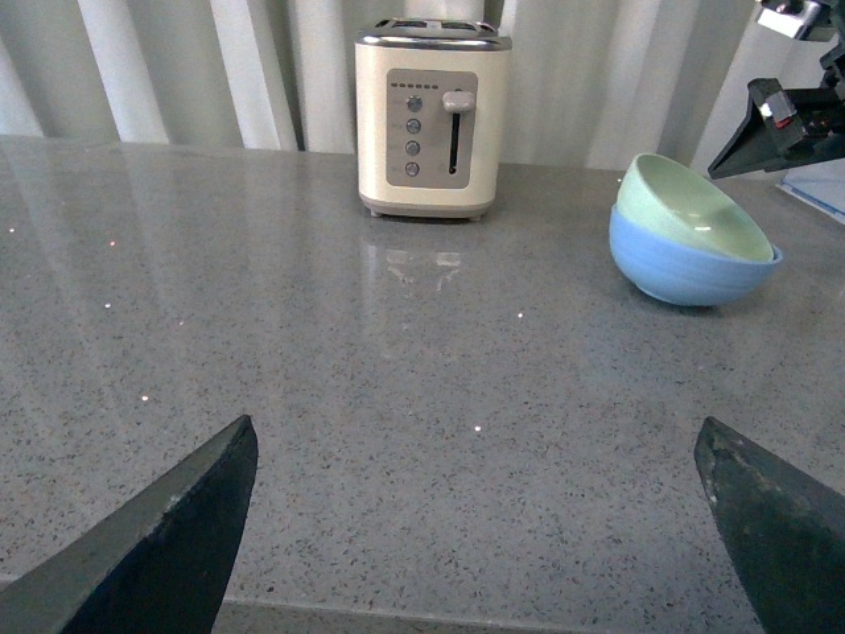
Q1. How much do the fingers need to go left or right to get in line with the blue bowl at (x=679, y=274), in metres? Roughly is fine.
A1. 0.18 metres right

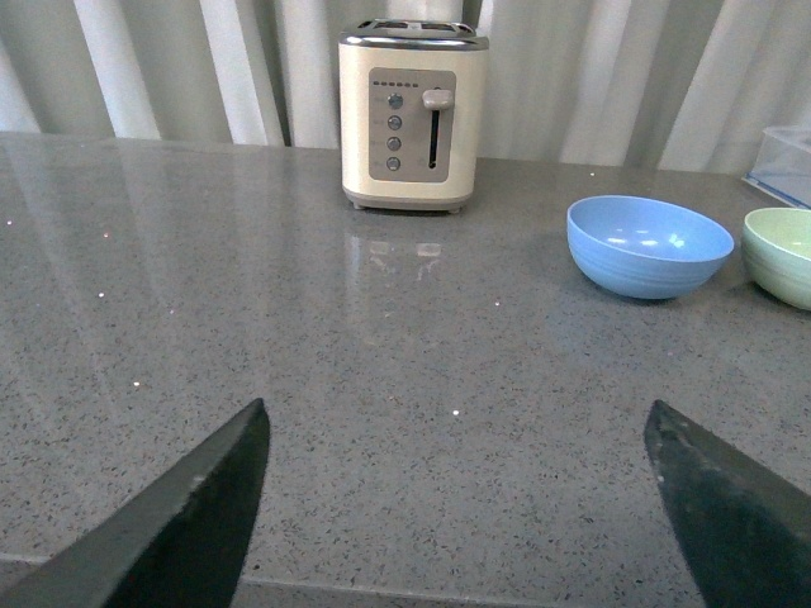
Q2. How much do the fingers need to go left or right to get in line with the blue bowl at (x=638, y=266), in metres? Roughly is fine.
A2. 0.17 metres right

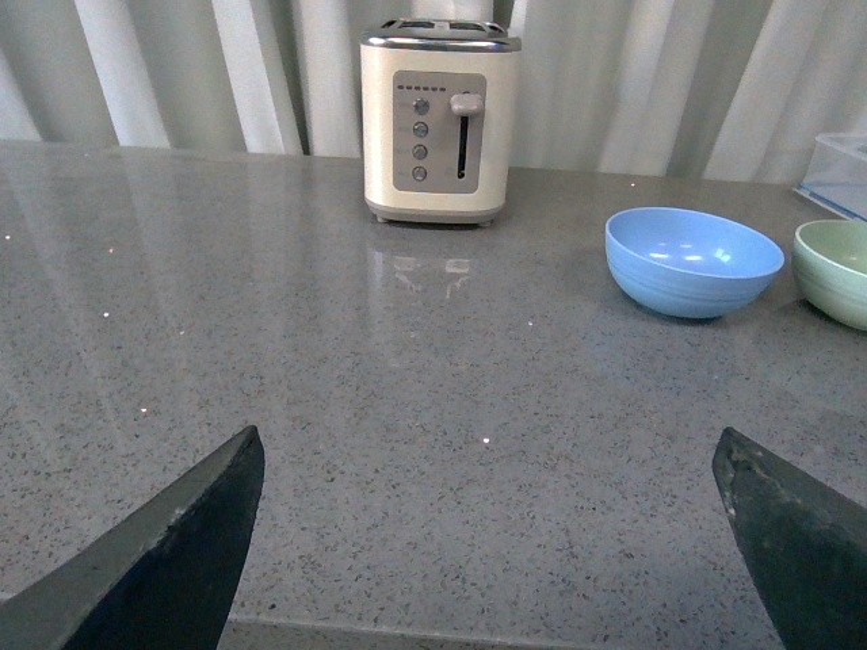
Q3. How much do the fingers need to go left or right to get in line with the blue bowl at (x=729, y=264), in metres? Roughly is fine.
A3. 0.24 metres right

